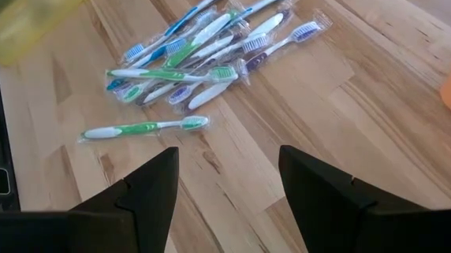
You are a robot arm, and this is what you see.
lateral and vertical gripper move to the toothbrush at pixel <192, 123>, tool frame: Left: 1.2 inches, then down: 2.4 inches.
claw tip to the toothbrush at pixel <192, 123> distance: 7.5 inches.
